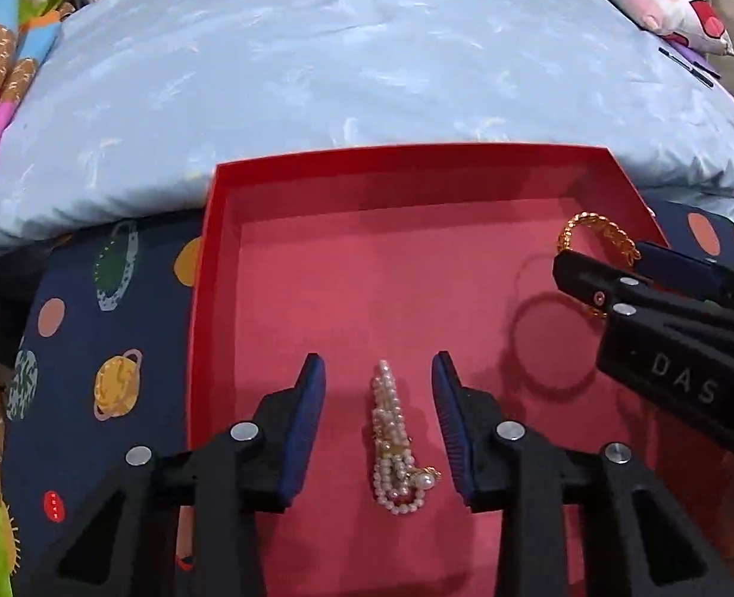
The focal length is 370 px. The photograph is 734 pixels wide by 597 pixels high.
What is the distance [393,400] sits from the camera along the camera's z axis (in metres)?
0.153

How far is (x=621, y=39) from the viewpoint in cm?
36.8

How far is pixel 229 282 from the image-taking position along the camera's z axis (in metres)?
0.181

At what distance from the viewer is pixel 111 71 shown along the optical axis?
241 mm

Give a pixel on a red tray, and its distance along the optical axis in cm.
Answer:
(408, 162), 18.8 cm

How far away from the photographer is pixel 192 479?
0.070 metres

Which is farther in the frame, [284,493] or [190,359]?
[190,359]

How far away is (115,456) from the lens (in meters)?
0.148

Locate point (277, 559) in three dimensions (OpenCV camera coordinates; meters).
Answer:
(-0.041, 0.118, 0.131)

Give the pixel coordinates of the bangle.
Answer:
(602, 229)

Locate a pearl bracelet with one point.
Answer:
[393, 445]

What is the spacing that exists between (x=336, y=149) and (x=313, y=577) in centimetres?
20.7

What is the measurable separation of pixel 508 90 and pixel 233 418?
0.935 ft

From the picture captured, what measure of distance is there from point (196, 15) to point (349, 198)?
343 mm

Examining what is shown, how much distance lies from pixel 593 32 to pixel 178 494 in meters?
0.643

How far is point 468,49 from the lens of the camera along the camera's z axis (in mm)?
263

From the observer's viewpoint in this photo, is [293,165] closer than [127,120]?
Yes

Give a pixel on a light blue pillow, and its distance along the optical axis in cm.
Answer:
[348,52], 24.6 cm

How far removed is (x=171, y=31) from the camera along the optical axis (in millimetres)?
278

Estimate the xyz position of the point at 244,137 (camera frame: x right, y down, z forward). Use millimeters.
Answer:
(-75, -95, 198)

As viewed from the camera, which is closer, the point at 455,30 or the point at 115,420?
the point at 115,420
